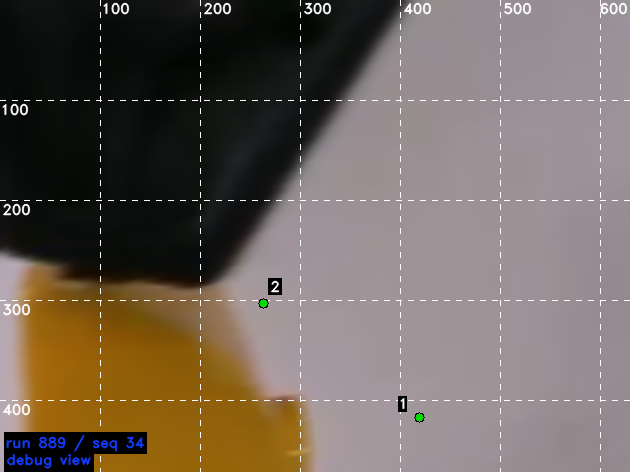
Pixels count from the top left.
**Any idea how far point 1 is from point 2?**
1.9 inches

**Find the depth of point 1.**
8.9 inches

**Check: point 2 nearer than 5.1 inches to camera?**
No

